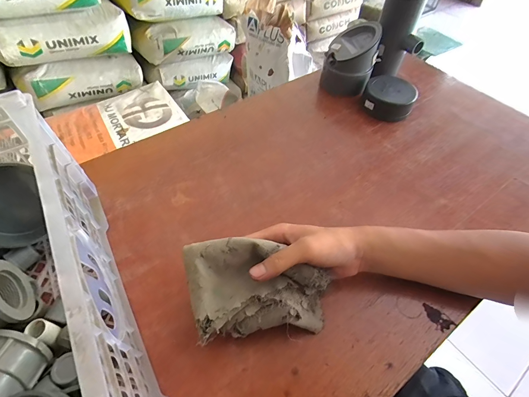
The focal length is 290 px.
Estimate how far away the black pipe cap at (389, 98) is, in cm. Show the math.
Edge pixels: (361, 96), (418, 96)
True span ≈ 10.4 cm
Apparent span = 418 − 361 = 57 px
Distance = focal length × true span / apparent span = 290 × 10.4 / 57 = 52.9 cm
